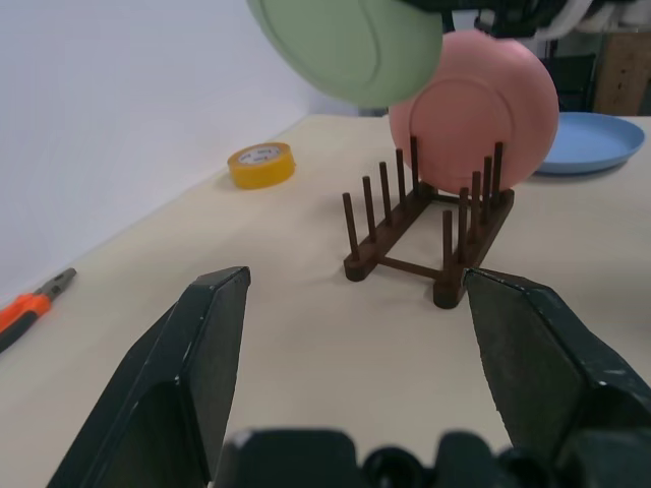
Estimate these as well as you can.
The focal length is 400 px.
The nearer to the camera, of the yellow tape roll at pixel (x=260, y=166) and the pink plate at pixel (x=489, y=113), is the pink plate.
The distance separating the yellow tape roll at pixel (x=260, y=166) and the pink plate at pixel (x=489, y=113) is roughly 34cm.
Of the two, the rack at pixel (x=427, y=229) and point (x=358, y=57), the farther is the rack at pixel (x=427, y=229).
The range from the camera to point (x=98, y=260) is 53cm.
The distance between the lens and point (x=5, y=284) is 48cm.
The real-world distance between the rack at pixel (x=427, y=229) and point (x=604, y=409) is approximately 40cm.
